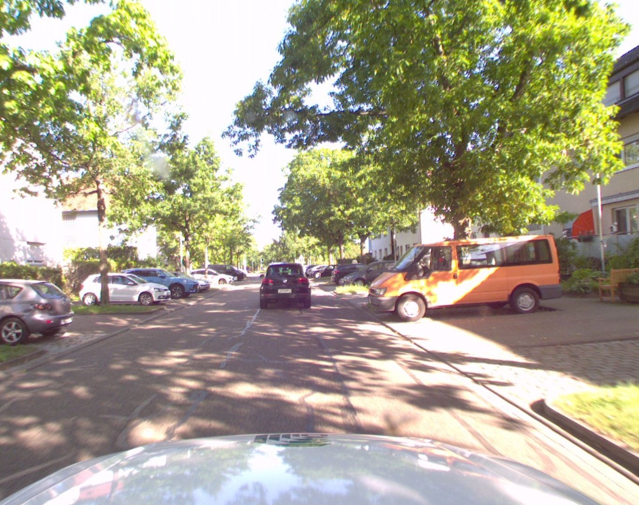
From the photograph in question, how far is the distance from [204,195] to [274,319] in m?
17.8

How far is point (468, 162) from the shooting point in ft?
48.4

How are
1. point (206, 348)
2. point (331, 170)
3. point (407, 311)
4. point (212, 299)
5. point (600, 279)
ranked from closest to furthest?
point (206, 348) < point (407, 311) < point (600, 279) < point (212, 299) < point (331, 170)

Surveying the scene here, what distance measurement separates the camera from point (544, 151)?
13944mm

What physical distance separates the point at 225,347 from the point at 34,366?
3.38m

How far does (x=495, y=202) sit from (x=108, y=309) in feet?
43.7

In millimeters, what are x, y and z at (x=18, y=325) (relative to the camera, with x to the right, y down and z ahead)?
(-6702, 1606, 9535)

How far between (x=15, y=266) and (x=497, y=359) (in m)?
19.0

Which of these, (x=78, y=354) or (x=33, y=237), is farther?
(x=33, y=237)

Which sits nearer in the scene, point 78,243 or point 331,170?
point 331,170

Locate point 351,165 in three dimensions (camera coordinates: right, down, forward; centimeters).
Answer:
(127, -367, 1967)

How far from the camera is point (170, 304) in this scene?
65.7 ft

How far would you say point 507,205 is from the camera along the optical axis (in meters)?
13.1

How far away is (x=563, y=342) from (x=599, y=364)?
1.52 m

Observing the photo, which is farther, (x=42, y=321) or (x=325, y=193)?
(x=325, y=193)

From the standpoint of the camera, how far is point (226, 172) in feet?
107

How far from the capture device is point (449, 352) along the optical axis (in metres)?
7.84

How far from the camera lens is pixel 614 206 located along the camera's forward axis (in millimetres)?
20267

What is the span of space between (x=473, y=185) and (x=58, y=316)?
1157 centimetres

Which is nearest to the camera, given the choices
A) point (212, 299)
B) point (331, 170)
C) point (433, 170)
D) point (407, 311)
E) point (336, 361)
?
point (336, 361)

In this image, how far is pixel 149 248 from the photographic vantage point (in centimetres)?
4569

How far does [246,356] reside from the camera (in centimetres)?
757

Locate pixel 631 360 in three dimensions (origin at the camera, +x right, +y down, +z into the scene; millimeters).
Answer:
(4314, 1499, 6654)
